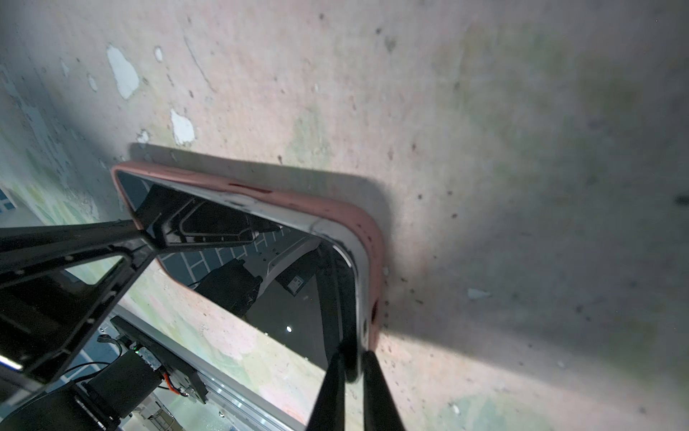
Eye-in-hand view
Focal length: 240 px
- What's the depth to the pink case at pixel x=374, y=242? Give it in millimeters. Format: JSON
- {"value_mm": 80}
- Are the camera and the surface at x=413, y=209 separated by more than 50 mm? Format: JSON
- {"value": true}
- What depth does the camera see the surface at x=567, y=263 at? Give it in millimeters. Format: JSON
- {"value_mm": 60}
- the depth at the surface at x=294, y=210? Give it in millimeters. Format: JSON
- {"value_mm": 82}
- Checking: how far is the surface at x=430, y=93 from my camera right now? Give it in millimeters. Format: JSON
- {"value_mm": 57}
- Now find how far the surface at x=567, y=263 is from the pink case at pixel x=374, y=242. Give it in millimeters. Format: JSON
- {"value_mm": 50}
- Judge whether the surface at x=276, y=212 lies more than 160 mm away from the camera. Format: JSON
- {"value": false}
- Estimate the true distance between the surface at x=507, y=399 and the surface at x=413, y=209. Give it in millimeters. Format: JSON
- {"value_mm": 77}
